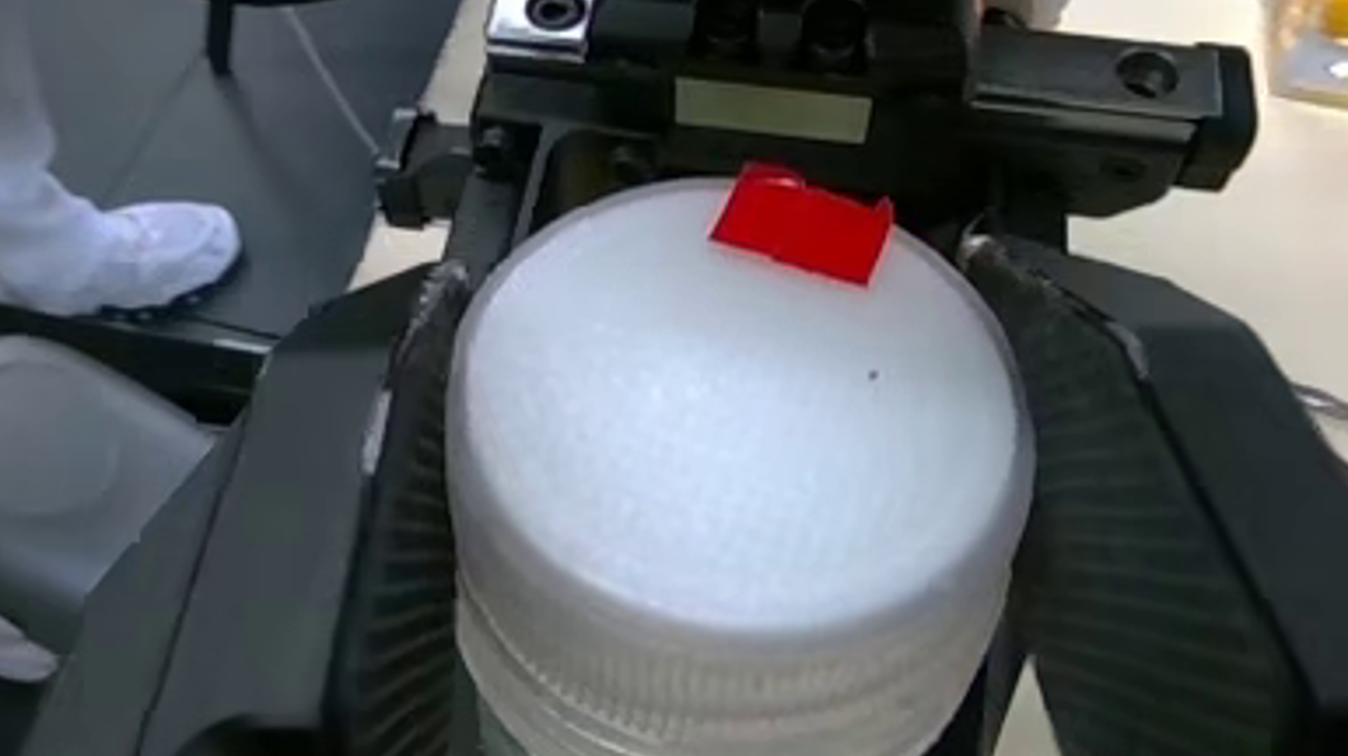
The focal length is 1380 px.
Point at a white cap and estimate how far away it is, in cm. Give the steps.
Position in the image: (740, 477)
Edges: (448, 438), (1002, 589)
Span in the image = √((1002 − 448)² + (589 − 438)²) = 574 px
Real span ≈ 3.5 cm
Distance = focal length × real span ÷ span in the image = 1380 × 3.5 ÷ 574 = 8.4 cm
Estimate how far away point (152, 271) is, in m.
1.145
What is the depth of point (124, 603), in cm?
6.3
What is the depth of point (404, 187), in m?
0.154
